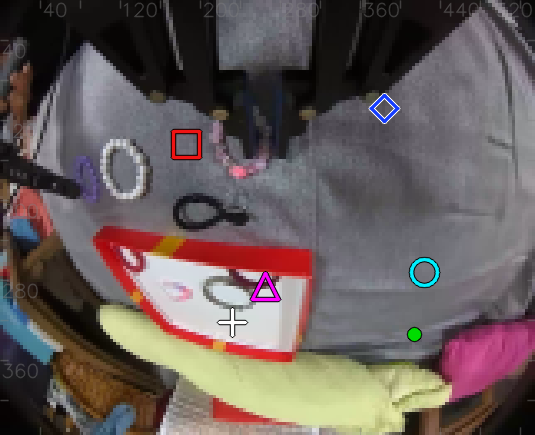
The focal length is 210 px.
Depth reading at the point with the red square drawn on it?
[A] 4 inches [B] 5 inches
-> B
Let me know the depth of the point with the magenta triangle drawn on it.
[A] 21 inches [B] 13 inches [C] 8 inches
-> C
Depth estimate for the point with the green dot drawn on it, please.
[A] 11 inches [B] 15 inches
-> A
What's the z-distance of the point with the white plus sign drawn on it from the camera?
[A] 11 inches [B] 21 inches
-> A
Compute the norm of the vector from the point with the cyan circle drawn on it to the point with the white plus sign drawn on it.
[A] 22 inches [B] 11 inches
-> B
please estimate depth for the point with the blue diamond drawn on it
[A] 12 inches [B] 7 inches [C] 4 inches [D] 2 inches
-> C
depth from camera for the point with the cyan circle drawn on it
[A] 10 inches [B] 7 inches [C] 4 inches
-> B
